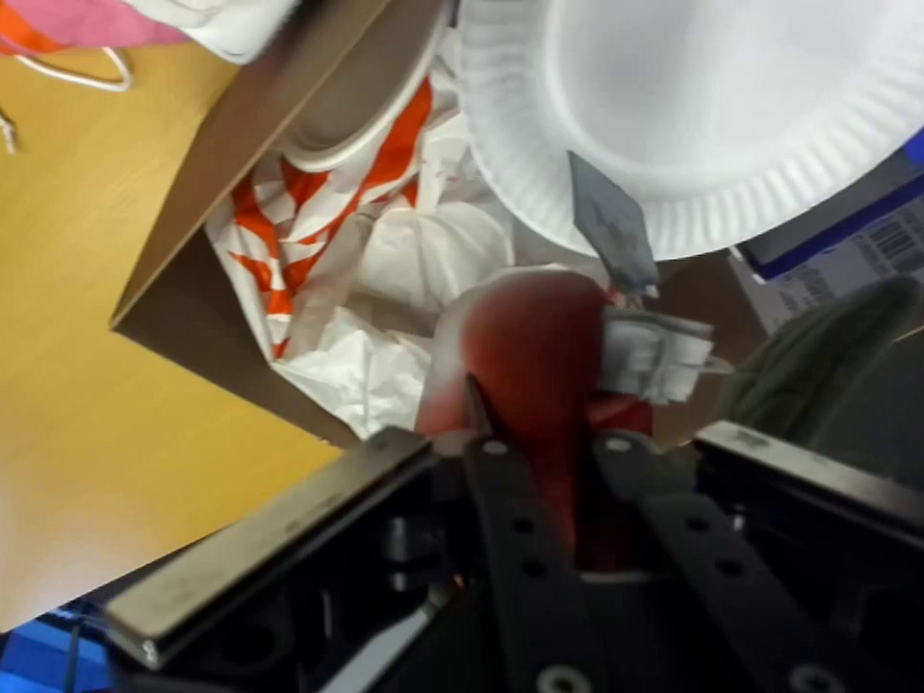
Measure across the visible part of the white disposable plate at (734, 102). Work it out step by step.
Actual size ≈ 20.5 cm
Opposite edges: (469, 129), (917, 129)
Size in the image = 917 - 469 = 448 px
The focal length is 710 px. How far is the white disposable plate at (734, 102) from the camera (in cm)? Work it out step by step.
Distance from the camera = focal length · actual size / size in the image = 710 · 20.5 / 448 = 32.5 cm
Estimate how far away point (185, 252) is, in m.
0.477
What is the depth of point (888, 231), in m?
0.390
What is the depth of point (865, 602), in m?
0.105
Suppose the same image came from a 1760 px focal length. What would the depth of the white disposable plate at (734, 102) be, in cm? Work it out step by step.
Distance from the camera = focal length · actual size / size in the image = 1760 · 20.5 / 448 = 80.5 cm
